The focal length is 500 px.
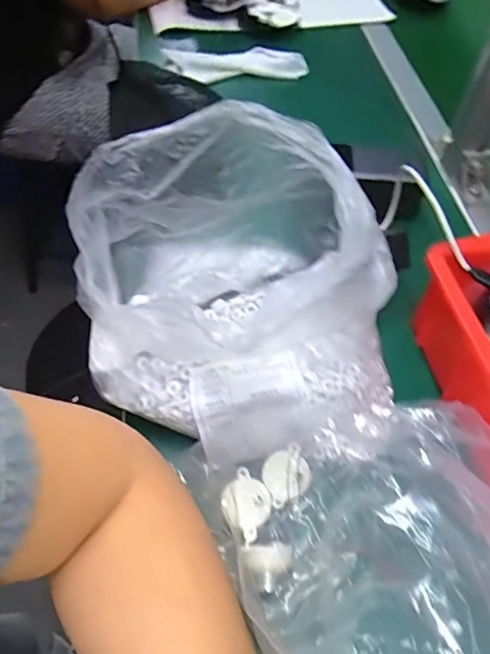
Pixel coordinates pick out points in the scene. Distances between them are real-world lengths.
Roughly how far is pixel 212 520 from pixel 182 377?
3.94 inches

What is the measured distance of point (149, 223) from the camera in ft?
1.197

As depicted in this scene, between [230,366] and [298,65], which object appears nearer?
[230,366]

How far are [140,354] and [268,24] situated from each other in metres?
0.595

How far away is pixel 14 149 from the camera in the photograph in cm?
99.0

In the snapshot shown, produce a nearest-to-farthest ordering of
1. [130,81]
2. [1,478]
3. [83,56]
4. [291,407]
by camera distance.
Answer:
[1,478]
[291,407]
[130,81]
[83,56]

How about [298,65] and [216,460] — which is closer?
[216,460]

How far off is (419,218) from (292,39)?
14.88 inches

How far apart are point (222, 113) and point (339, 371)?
18.7 cm

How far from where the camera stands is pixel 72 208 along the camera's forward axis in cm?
30.8

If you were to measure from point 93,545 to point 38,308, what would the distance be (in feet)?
4.035

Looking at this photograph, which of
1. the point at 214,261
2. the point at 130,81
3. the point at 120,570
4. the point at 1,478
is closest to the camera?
the point at 1,478

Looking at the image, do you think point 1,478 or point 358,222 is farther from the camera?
point 358,222

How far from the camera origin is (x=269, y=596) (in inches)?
11.38

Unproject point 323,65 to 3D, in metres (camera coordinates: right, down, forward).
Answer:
(0.112, -0.372, 0.717)

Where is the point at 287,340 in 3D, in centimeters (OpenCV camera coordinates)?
(2.6, 0.8, 30.7)

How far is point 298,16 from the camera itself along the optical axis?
749 millimetres

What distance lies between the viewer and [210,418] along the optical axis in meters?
0.328

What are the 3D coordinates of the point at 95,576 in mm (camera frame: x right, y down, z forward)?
(-76, 127, 251)

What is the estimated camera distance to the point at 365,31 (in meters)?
0.714

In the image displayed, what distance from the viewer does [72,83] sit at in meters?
0.923

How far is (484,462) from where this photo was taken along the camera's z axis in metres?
0.300
